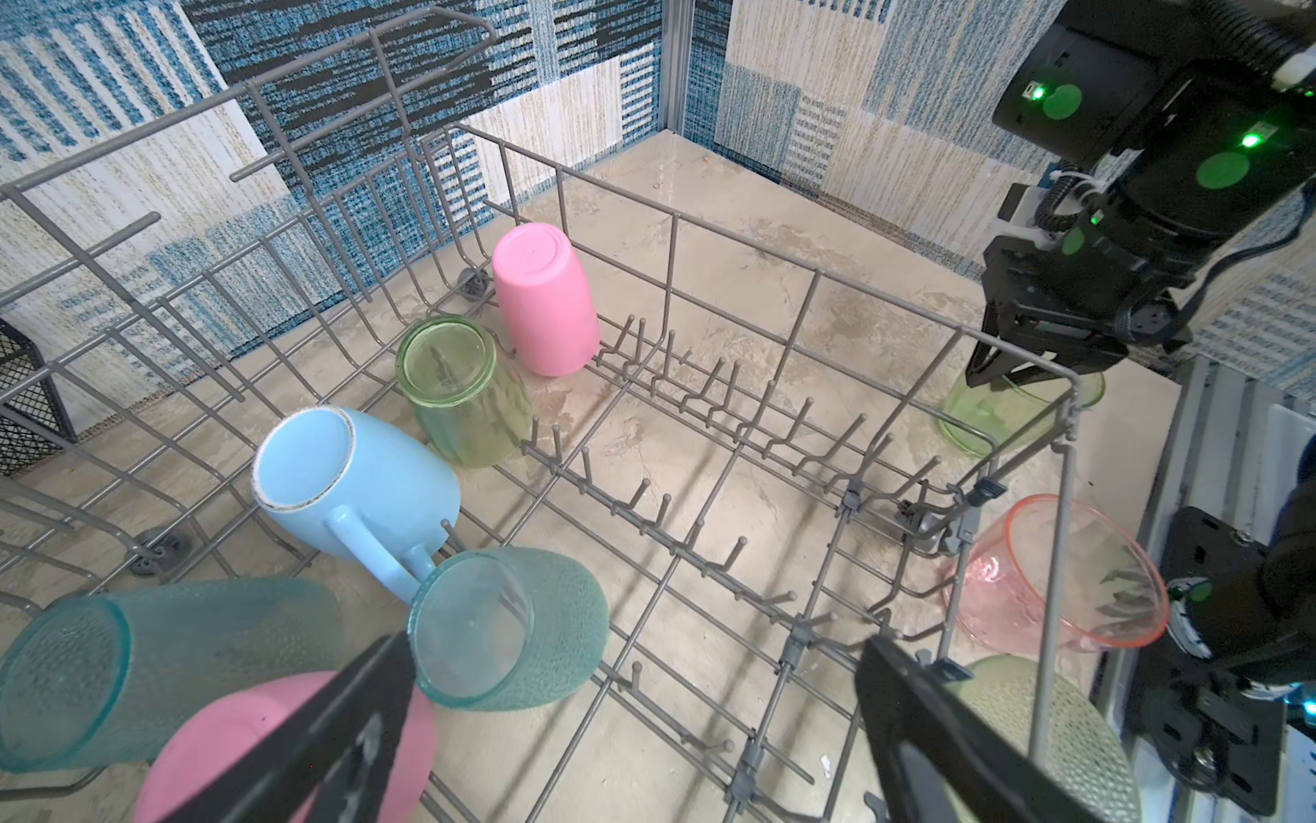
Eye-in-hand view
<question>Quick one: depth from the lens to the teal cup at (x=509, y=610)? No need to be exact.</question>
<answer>Roughly 190 mm.</answer>
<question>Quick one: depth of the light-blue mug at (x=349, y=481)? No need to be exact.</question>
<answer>Roughly 241 mm.</answer>
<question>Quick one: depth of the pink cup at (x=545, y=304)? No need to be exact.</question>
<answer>Roughly 337 mm.</answer>
